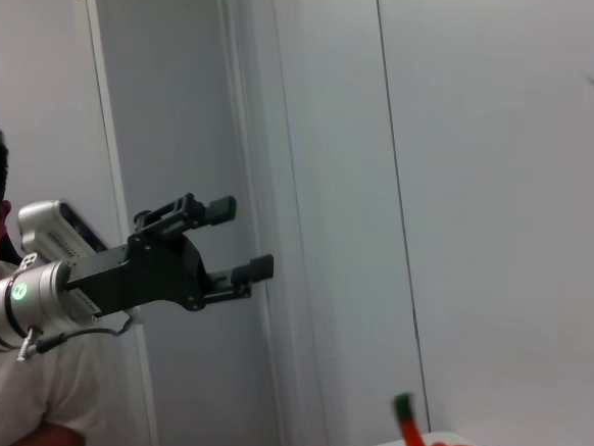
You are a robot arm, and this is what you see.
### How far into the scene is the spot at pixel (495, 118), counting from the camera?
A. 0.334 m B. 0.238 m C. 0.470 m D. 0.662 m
D.

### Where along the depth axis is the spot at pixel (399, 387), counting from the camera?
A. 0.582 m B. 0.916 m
B.

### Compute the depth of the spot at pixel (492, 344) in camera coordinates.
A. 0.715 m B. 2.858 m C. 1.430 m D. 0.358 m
A.

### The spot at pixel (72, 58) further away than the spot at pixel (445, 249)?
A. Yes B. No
A.

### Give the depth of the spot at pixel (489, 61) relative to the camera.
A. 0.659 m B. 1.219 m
A.

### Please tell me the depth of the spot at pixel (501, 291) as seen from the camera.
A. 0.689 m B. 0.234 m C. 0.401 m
A.

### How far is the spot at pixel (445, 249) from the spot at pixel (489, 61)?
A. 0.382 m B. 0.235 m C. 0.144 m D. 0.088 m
B.

